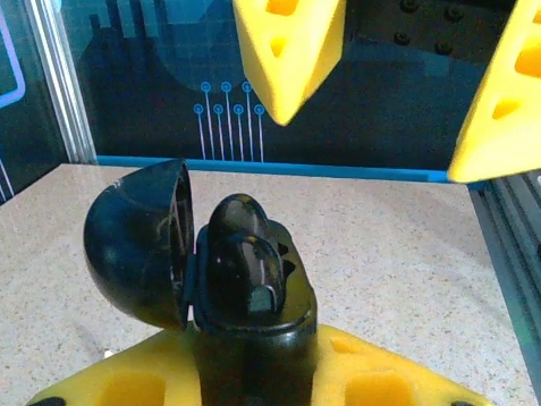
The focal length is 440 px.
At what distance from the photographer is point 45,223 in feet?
2.05

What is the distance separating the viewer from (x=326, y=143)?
29.27 inches

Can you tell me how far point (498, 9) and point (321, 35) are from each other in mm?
68

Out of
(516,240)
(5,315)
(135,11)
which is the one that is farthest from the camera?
(135,11)

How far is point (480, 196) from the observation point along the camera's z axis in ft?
2.18

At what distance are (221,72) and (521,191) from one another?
1.589ft

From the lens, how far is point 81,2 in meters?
0.71

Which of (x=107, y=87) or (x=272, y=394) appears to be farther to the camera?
(x=107, y=87)

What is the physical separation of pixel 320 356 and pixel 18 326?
18.66 inches

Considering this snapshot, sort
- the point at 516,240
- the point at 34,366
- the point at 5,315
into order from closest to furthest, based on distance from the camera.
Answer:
the point at 34,366 < the point at 5,315 < the point at 516,240

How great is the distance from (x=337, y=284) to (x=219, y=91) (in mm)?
410

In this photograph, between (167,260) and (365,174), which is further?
(365,174)

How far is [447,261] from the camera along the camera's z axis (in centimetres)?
50.7

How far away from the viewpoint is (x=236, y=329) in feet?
0.20

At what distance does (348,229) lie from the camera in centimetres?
57.3

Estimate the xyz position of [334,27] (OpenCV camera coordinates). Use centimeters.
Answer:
(2.0, -5.4, 13.6)

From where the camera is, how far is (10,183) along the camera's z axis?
2.305ft

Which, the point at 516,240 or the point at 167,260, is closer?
the point at 167,260

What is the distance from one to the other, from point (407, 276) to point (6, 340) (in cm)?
42.1

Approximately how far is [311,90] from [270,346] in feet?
0.30

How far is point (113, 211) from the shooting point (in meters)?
0.07

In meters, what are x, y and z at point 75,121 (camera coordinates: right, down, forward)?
(-0.367, -0.152, 0.808)

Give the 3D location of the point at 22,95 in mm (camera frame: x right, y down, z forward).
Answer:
(-417, -180, 714)
